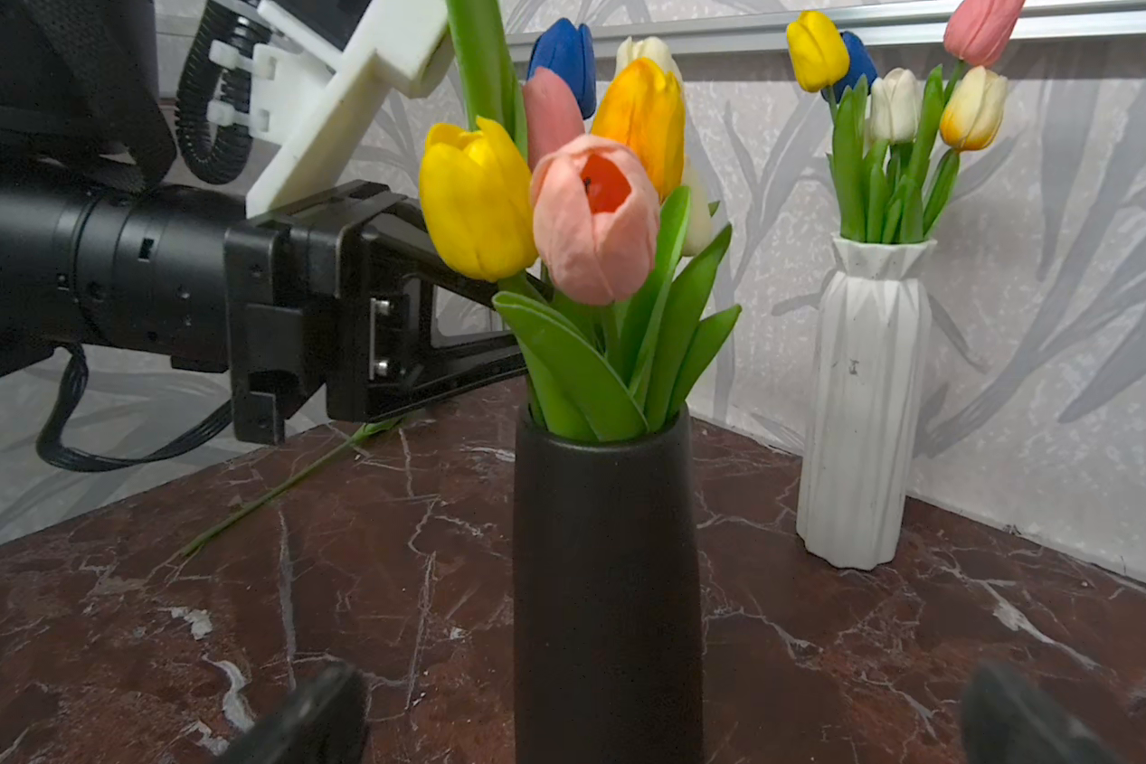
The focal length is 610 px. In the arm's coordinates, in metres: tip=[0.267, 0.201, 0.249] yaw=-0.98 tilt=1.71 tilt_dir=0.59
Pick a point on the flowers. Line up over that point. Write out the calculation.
Flowers: pixel (593, 217)
Spot straight below the gripper: below the picture
Offset right in the picture ≈ -0.013 m
Offset up in the picture ≈ 0.074 m
Picture right, in the arm's axes = (cos(yaw), sin(yaw)) = (cos(-0.98), sin(-0.98)) = (0.557, -0.830)
Picture up, in the arm's axes = (-sin(yaw), cos(yaw)) = (0.830, 0.557)
Move = offset right * picture right + offset up * picture up = -0.013 * (0.557, -0.830) + 0.074 * (0.830, 0.557) = (0.054, 0.052) m
Goal = tip + move = (0.267, 0.201) + (0.054, 0.052) = (0.321, 0.253) m
Length of the move = sqrt(0.054^2 + 0.052^2) = 0.075 m
Lined up before moving (within 0.02 m)? 0.075 >= 0.02, so no
